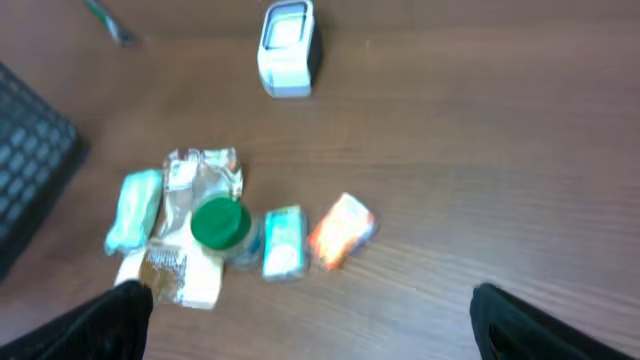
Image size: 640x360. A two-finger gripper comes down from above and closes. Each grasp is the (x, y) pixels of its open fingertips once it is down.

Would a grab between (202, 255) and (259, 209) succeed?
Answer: Yes

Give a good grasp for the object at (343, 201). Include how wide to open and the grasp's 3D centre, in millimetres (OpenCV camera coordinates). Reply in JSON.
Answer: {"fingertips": [[231, 266], [257, 205]], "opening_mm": 77, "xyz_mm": [-84, 66, 378]}

